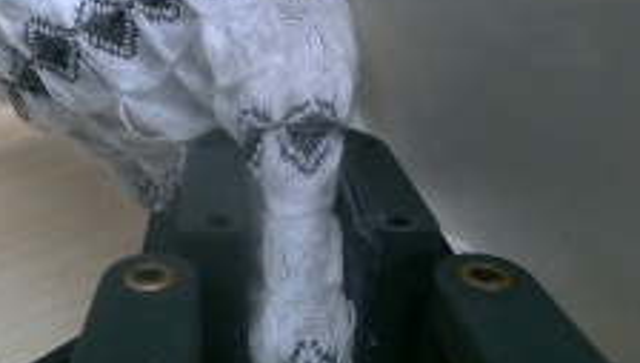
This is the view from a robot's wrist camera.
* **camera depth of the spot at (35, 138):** 20.5 centimeters.
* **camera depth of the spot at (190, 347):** 6.1 centimeters.
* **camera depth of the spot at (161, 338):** 6.2 centimeters.
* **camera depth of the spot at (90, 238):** 19.1 centimeters.
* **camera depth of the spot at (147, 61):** 9.9 centimeters.
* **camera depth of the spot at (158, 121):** 10.3 centimeters.
